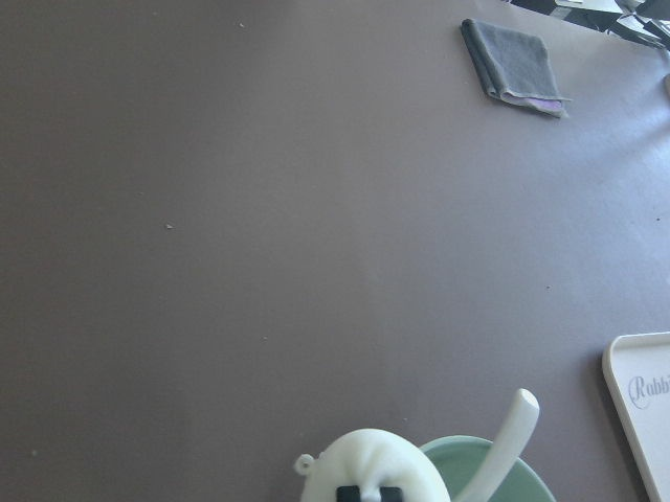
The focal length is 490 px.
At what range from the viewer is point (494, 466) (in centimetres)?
26.4

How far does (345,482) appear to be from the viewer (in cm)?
19.6

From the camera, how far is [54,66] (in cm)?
33.2

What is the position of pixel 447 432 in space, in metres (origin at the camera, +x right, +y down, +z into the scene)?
(0.076, 0.121, 0.330)

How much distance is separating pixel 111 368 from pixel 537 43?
2.017 ft

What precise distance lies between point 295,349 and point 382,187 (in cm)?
16.6

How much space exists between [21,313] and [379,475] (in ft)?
0.66

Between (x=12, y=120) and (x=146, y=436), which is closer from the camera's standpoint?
(x=146, y=436)

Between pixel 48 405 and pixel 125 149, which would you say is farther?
pixel 125 149

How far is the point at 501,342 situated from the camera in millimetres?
386

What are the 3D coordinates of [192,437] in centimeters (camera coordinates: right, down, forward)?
(-7.7, 9.9, 26.3)

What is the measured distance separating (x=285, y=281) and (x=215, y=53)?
206 mm

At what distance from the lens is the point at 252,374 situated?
29.3 centimetres

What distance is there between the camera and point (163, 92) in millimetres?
360

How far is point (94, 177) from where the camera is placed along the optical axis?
0.31m

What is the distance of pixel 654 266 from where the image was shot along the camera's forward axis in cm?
52.6

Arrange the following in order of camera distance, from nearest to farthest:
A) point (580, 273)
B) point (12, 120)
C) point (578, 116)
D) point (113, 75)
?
point (12, 120), point (113, 75), point (580, 273), point (578, 116)

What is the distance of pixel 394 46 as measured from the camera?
0.51 meters

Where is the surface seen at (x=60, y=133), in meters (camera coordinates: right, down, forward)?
(-0.176, -0.077, 0.311)

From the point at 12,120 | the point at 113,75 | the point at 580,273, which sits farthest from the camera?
the point at 580,273

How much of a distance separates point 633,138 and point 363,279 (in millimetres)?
502

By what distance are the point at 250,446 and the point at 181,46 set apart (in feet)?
1.00

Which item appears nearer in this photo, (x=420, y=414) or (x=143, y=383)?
(x=143, y=383)
